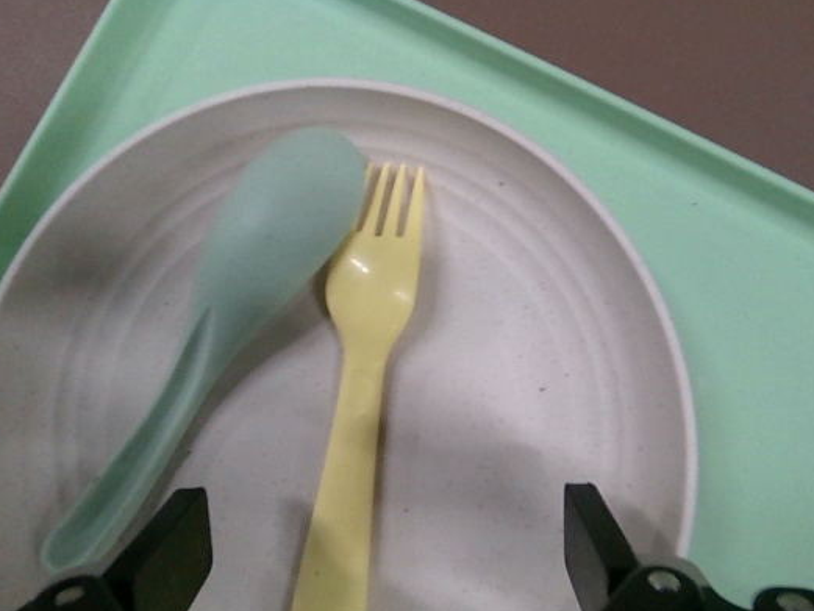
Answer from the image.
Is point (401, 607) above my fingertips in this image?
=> Nope
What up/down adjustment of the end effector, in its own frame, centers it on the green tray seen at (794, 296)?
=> 5.4 centimetres up
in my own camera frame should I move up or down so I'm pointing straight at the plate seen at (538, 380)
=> Up
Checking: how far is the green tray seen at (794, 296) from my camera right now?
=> About 17.8 centimetres
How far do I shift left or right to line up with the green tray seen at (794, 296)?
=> 11.9 centimetres to the right
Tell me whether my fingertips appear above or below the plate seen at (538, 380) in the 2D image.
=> Below
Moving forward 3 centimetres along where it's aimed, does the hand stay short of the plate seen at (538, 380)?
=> Nope
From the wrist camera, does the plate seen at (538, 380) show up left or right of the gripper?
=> Right
